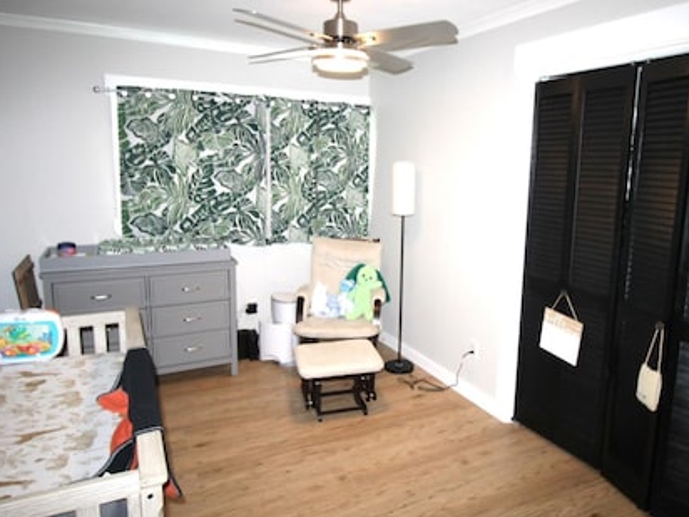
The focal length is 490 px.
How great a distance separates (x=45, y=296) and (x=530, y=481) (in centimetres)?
310

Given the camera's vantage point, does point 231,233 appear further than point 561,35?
Yes

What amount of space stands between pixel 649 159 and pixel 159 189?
322 cm

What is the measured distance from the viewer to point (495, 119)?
9.60ft

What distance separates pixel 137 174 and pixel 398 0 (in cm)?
225

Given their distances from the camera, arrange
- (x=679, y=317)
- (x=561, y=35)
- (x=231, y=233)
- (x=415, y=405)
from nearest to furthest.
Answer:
(x=679, y=317), (x=561, y=35), (x=415, y=405), (x=231, y=233)

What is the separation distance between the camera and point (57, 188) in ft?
11.9

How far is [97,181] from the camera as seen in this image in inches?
146

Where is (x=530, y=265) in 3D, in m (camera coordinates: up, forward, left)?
(-0.04, 2.80, -1.11)

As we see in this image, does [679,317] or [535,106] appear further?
[535,106]

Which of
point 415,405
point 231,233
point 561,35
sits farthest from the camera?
point 231,233

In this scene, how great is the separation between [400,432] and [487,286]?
1.07 meters

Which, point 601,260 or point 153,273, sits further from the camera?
point 153,273

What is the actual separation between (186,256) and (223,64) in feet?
5.12

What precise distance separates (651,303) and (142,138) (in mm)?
3429

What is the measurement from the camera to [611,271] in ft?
7.67

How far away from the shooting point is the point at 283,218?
4.15m

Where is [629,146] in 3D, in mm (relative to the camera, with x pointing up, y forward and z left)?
(527, 2183, -1345)

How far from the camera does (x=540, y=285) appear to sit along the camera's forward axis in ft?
9.02

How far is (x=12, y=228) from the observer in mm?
3556

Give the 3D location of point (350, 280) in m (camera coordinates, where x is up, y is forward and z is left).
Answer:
(-0.17, 3.82, -0.06)

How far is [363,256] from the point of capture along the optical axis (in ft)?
12.8

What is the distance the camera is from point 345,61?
6.96ft
